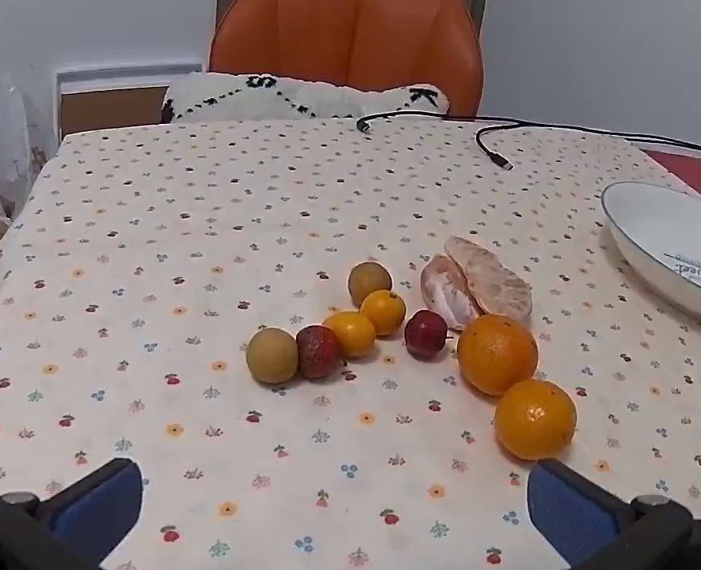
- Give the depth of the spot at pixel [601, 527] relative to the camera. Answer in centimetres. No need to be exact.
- 10 centimetres
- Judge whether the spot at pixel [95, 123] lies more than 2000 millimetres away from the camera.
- no
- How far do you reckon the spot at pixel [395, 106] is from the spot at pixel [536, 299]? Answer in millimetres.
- 648 millimetres
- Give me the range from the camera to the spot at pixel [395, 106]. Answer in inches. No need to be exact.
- 37 inches
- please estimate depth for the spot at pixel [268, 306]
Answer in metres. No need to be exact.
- 0.34 metres
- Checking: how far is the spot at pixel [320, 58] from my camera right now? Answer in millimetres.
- 1023 millimetres
